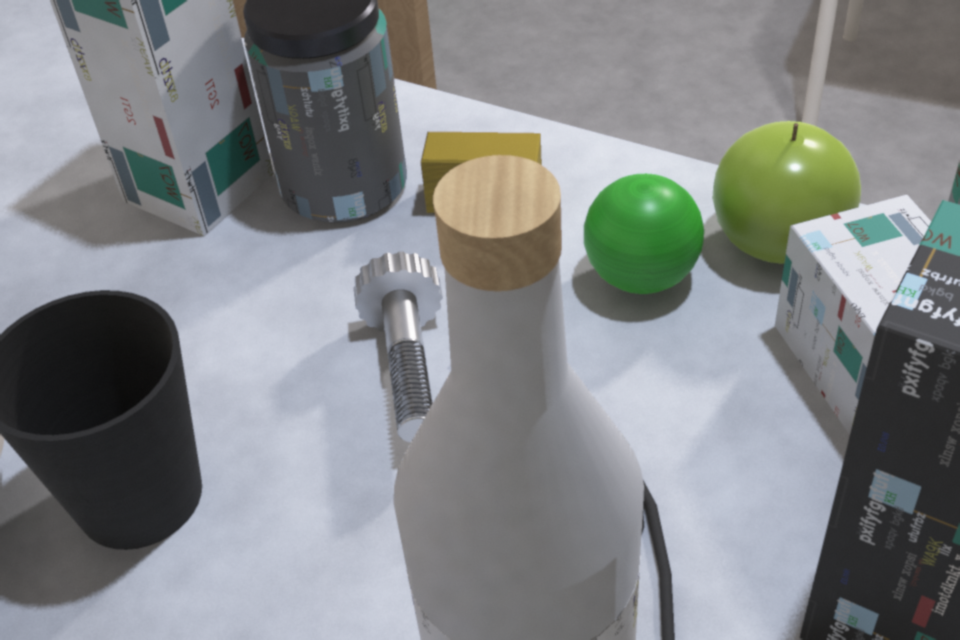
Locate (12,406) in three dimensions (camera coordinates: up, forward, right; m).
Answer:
(-0.040, 0.548, -0.214)

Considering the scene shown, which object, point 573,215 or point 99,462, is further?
point 573,215

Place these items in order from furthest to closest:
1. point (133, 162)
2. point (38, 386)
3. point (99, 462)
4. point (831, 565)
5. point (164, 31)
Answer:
1. point (133, 162)
2. point (164, 31)
3. point (38, 386)
4. point (99, 462)
5. point (831, 565)

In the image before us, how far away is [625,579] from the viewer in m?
0.361

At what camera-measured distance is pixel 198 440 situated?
625 millimetres

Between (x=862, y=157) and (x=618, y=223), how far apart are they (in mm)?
1718

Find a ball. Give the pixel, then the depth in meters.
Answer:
[643, 233], 0.632 meters

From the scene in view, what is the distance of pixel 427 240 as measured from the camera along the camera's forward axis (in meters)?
0.723

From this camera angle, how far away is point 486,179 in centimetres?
28.5

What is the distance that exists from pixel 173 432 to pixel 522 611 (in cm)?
25.1

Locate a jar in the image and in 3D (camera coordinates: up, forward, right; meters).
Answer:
(327, 104), at (0.121, 0.670, -0.085)

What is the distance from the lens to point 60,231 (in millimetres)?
751

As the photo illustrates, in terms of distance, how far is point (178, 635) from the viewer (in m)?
0.546

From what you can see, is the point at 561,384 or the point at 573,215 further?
the point at 573,215

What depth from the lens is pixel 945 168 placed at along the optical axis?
217.6 centimetres

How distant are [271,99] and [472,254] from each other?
432 mm

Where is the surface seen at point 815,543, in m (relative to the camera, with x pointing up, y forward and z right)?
(-0.104, 0.558, 0.156)

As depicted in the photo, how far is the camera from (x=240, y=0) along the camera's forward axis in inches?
82.76

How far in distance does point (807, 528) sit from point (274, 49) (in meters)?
0.373
